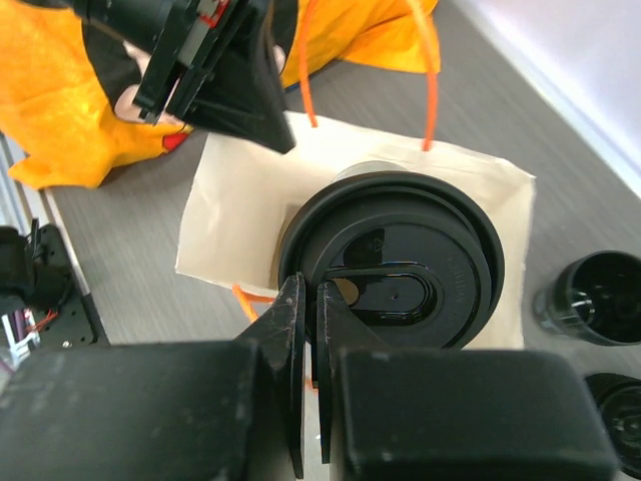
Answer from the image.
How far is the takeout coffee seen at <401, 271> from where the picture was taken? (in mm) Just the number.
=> 139
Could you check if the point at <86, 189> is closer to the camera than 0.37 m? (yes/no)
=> no
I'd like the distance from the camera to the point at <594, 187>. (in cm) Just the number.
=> 51.8
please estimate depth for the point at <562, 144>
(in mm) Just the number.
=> 541
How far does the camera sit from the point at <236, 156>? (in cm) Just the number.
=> 28.8
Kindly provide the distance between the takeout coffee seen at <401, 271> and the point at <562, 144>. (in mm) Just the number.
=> 526
